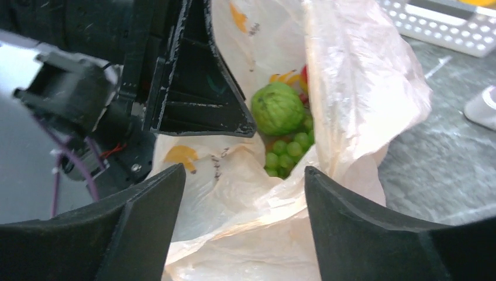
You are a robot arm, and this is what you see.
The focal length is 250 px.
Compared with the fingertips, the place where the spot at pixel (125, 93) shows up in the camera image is higher.
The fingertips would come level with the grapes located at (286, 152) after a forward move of 114 millimetres.
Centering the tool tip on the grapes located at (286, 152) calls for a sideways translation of 49 millimetres to the right.
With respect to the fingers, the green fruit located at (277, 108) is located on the right.
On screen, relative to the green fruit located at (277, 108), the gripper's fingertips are lower.
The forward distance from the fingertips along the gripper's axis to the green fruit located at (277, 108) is 156 millimetres.
